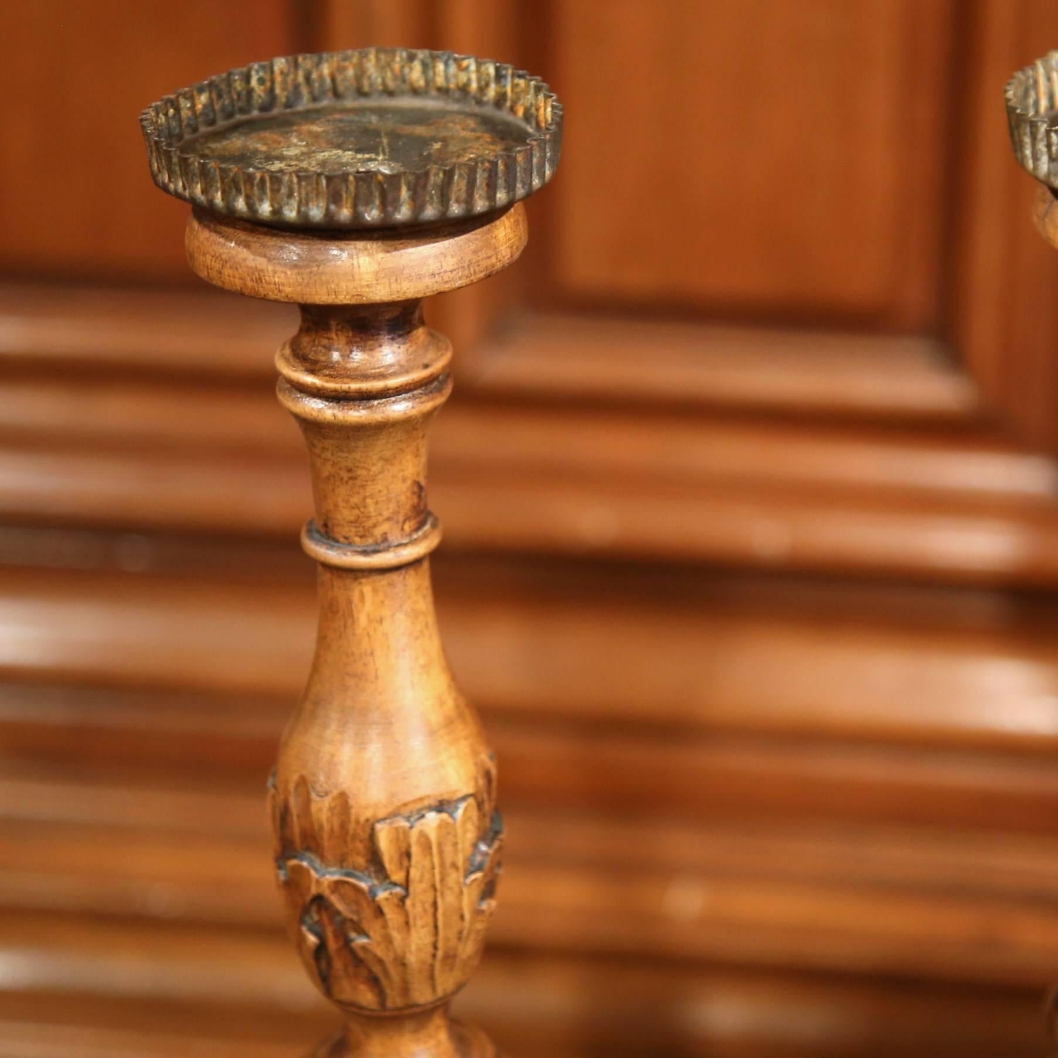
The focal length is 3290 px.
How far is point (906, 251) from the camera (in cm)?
119.3
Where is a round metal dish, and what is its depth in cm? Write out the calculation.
Pixel: (355, 138)
Edge pixels: (148, 148), (559, 132)
Size in the image = √((559 - 148)² + (148 - 132)²) = 411 px
Physical size ≈ 11.3 cm
Distance = focal length × physical size / size in the image = 3290 × 11.3 / 411 = 90.5 cm
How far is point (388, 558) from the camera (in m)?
0.91
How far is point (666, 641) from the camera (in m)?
1.23
